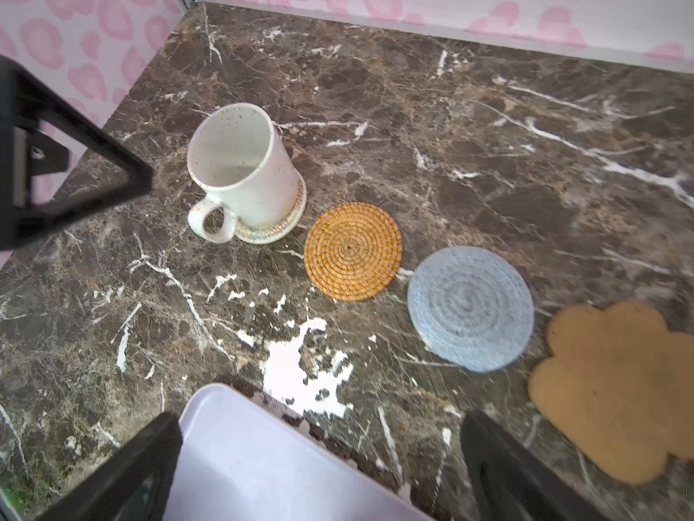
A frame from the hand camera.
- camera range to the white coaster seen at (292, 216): 13.3 in.
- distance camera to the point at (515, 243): 11.8 in.
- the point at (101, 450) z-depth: 11.6 in.
